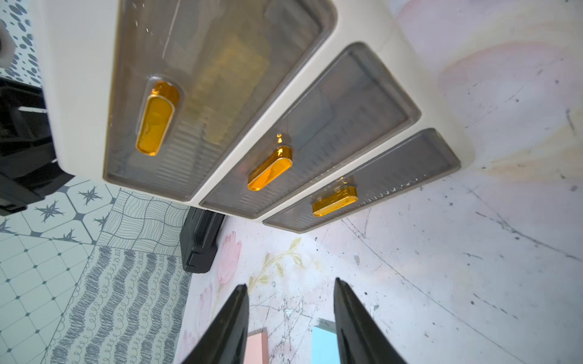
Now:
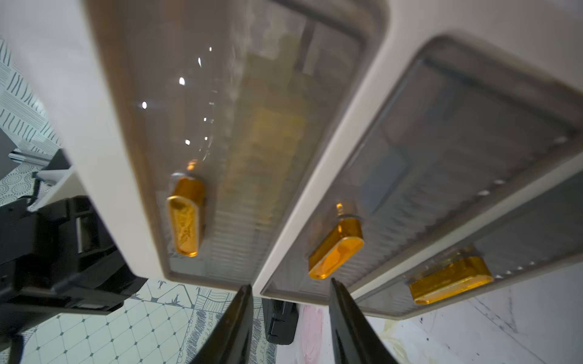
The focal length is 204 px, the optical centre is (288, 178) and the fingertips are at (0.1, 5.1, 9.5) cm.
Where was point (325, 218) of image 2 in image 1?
[268, 144]
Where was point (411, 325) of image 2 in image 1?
[308, 242]
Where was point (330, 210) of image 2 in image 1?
[273, 138]
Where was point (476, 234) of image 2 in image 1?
[354, 170]
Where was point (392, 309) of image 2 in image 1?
[297, 225]
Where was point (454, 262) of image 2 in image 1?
[341, 189]
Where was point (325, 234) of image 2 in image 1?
[266, 156]
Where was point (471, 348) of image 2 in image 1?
[340, 250]
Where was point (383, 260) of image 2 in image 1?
[301, 184]
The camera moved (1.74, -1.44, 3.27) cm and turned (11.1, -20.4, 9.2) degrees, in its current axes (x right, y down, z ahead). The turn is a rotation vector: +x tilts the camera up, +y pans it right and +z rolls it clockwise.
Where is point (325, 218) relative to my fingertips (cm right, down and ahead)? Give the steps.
Same point in image 1: (268, 144)
Lens distortion: small, but non-square pixels can throw off triangulation
Depth by eye ≈ 9.7 cm
Right of the camera = (x − centre x) × depth / focal length = (325 − 288) × 9.7 / 204 = 1.8 cm
Down from the camera = (y − centre y) × depth / focal length = (218 − 178) × 9.7 / 204 = 1.9 cm
Offset = (right, down, depth) − fingertips = (1.8, 1.9, 9.7) − (0.1, 5.1, 9.5) = (1.7, -3.2, 0.2) cm
Between the fingers? no
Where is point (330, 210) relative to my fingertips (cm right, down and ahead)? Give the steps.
Same point in image 1: (273, 138)
Lens distortion: small, but non-square pixels can throw off triangulation
Depth by eye ≈ 9.4 cm
Right of the camera = (x − centre x) × depth / focal length = (330 − 288) × 9.4 / 204 = 1.9 cm
Down from the camera = (y − centre y) × depth / focal length = (210 − 178) × 9.4 / 204 = 1.5 cm
Offset = (right, down, depth) − fingertips = (1.9, 1.5, 9.4) − (0.1, 5.1, 9.5) = (1.8, -3.6, -0.1) cm
Between the fingers? no
